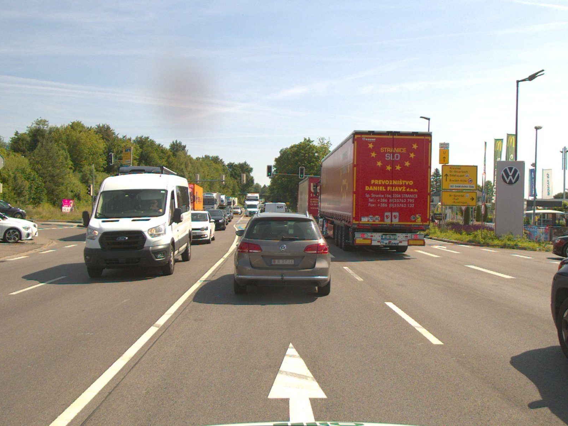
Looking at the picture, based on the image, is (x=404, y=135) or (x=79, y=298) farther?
(x=404, y=135)

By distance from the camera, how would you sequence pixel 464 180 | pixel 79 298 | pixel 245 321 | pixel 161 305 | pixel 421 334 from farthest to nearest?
pixel 464 180, pixel 79 298, pixel 161 305, pixel 245 321, pixel 421 334

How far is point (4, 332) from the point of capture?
7.51 meters

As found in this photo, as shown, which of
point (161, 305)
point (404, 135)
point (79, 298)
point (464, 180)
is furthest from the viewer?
point (464, 180)

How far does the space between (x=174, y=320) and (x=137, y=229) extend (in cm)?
598

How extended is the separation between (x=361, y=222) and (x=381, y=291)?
25.0ft

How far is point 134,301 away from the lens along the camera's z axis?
9.73 meters

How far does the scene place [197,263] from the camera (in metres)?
16.3

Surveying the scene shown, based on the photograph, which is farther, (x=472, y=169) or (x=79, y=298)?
(x=472, y=169)

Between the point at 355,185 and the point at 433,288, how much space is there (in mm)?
7171

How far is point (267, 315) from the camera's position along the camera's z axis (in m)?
8.53

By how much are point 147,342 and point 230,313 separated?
2.46 meters

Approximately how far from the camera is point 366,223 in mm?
18442

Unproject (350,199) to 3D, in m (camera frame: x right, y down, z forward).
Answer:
(2.25, -0.43, 19.40)

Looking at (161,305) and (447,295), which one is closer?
(161,305)

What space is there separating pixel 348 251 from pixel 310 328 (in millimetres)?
14030

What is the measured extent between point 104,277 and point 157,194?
259 centimetres

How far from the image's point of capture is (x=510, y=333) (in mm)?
7183

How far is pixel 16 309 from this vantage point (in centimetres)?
929

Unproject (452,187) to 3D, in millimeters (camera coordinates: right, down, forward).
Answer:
(10557, -1481, 35736)

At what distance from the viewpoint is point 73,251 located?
23088mm

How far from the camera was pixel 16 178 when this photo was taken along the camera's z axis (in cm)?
5901

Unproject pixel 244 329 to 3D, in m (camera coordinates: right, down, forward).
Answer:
(-0.51, 1.42, 7.31)
